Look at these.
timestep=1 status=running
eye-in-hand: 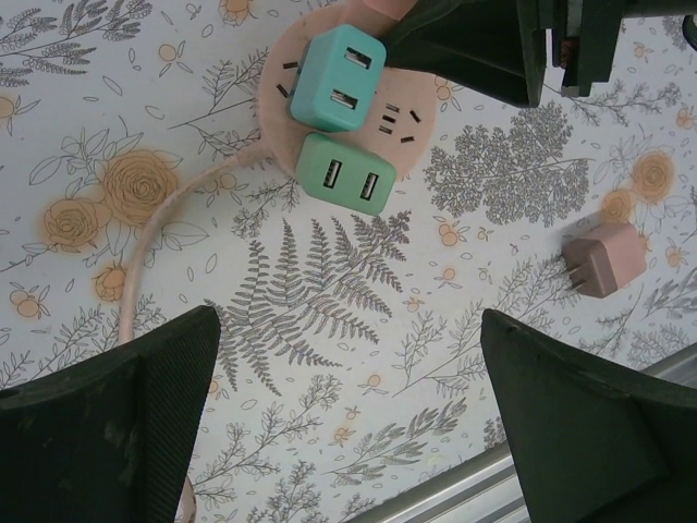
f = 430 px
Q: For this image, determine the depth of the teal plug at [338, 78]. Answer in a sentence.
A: Its depth is about 18.1cm.
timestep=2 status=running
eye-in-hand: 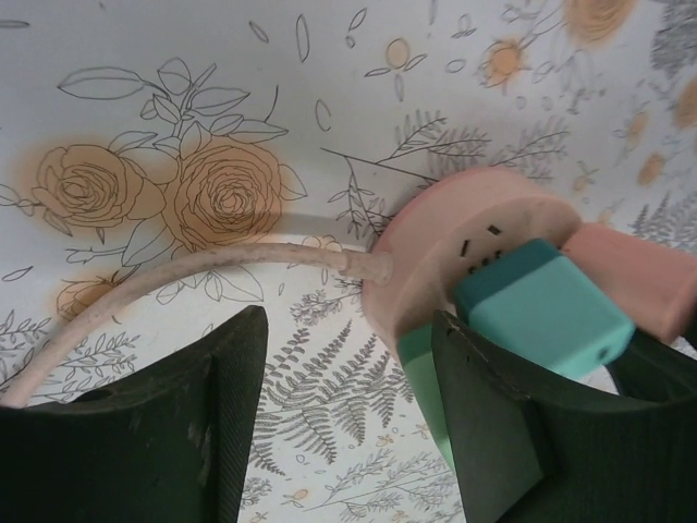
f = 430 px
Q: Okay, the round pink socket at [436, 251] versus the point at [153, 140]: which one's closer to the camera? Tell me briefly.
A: Should be the point at [153, 140].
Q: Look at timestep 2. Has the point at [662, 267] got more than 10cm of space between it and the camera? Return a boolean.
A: True
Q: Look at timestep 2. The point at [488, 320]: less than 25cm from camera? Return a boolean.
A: True
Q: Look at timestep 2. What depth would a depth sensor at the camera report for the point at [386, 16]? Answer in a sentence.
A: The point at [386, 16] sits about 14.0cm away.
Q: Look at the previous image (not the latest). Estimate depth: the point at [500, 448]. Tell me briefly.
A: Depth: 32.1cm.
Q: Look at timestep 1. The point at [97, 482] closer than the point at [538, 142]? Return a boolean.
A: True
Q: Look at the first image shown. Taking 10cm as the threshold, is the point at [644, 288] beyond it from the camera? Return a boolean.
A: True
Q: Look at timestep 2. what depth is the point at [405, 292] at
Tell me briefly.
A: Close to 16.2cm.
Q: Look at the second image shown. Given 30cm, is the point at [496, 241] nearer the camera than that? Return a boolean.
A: True
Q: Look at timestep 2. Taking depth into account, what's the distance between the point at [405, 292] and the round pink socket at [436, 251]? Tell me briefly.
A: Roughly 1.9cm.
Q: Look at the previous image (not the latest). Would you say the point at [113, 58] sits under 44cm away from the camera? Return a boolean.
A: True
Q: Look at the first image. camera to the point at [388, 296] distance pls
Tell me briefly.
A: Maybe 28.6cm.
